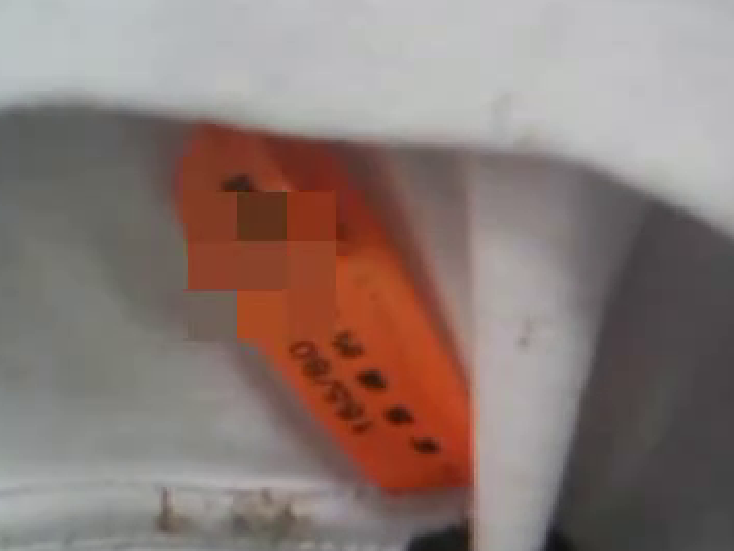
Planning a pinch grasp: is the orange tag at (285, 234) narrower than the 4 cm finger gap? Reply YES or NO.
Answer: YES
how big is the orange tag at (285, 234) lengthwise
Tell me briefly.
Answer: About 4.7 cm, I think.
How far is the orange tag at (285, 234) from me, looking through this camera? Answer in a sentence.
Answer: I'd say 10.3 cm.
